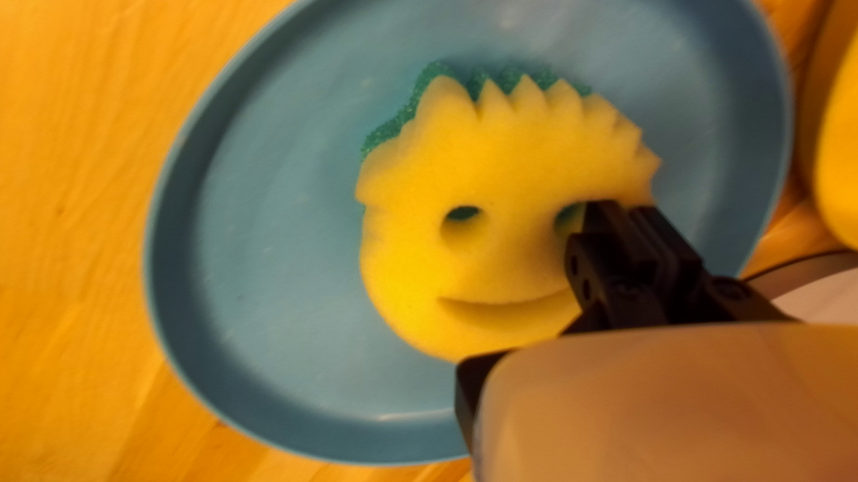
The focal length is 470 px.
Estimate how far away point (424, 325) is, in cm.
16.3
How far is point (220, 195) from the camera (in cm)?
16.5
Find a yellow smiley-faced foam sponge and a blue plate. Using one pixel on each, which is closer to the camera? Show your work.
Yellow smiley-faced foam sponge: at (484, 168), depth ≈ 13.6 cm
Blue plate: at (290, 357), depth ≈ 21.8 cm
Compare the depths: 13.6 < 21.8
Closer to the camera: yellow smiley-faced foam sponge
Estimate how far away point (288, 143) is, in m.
0.160
